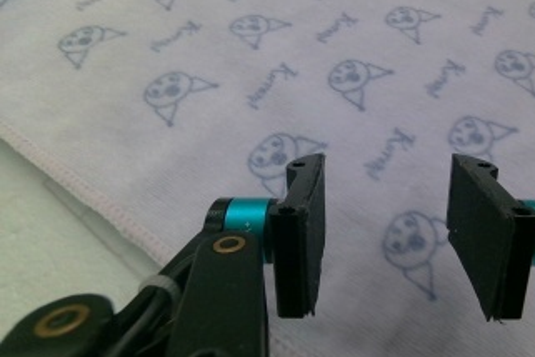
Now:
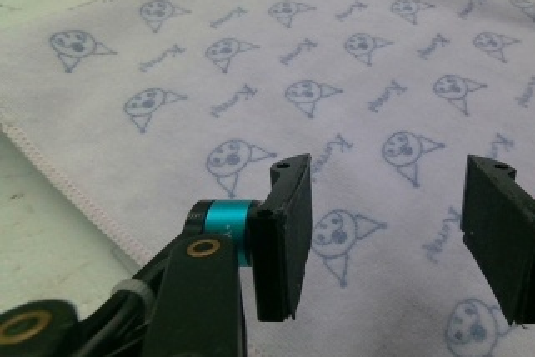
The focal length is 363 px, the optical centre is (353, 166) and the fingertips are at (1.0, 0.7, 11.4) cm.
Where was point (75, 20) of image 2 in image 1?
out of view
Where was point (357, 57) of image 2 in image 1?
out of view
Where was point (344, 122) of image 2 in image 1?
[290, 52]
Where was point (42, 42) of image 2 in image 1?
out of view
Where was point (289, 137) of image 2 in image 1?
[232, 68]
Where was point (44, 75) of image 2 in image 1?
out of view
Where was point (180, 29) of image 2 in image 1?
out of view
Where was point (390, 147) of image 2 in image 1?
[337, 75]
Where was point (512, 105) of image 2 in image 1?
[466, 34]
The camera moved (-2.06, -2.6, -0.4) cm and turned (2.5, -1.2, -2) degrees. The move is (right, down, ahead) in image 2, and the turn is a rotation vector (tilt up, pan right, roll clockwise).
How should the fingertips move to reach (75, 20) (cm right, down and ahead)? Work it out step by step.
Same point in image 1: out of view, so can't triangulate
Depth by eye ~ 20.2 cm
Right of the camera ~ -15.6 cm
Down from the camera ~ -8.2 cm
Offset = (right, down, depth) - fingertips = (-15.6, -8.2, 20.2) - (1.0, 0.7, 11.4) = (-16.6, -8.9, 8.8) cm
Between the fingers? no
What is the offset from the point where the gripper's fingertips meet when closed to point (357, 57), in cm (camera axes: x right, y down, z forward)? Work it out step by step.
Same point in image 1: out of view, so can't triangulate
Depth by eye ~ 21.0 cm
Right of the camera = (x - centre x) * depth / focal length = (357 - 353) * 21.0 / 363 = 0.2 cm
Down from the camera = (y - centre y) * depth / focal length = (57 - 166) * 21.0 / 363 = -6.3 cm
Offset = (right, down, depth) - fingertips = (0.2, -6.3, 21.0) - (1.0, 0.7, 11.4) = (-0.8, -7.0, 9.6) cm
Between the fingers? no
